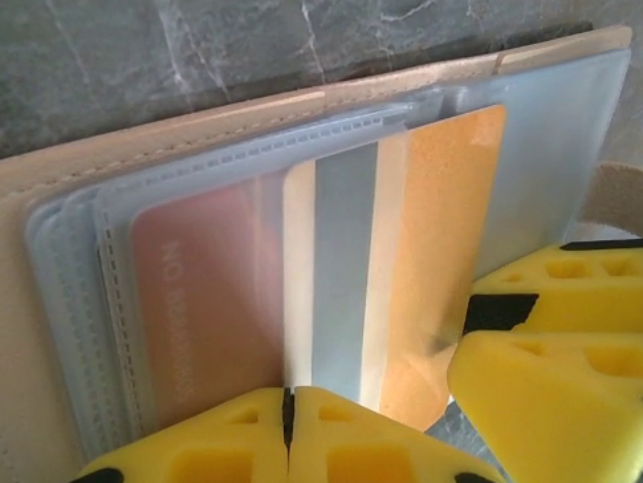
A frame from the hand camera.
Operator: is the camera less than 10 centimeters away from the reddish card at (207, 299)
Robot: yes
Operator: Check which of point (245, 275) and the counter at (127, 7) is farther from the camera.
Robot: point (245, 275)
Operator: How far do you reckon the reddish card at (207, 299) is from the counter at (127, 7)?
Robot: 4.0 centimeters
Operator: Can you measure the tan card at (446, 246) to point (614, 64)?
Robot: 7.1 centimeters
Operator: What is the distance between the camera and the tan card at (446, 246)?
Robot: 11.2 centimeters
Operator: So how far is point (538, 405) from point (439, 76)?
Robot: 6.4 centimeters
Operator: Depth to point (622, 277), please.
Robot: 12.7 centimeters
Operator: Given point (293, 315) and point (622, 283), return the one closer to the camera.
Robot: point (293, 315)
